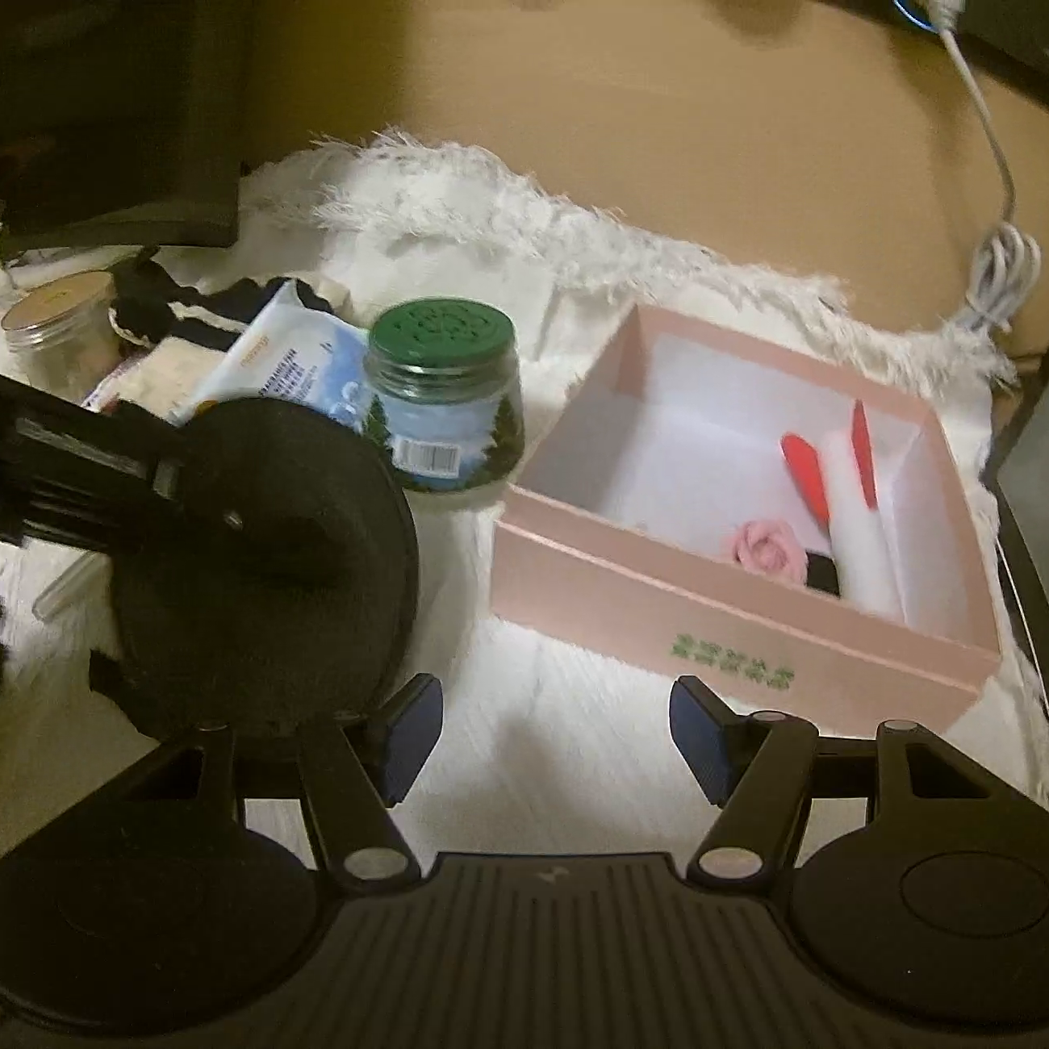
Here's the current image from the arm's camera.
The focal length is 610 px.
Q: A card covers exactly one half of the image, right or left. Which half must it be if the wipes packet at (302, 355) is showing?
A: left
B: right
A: B: right
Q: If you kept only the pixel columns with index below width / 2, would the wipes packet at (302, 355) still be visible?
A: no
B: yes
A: B: yes
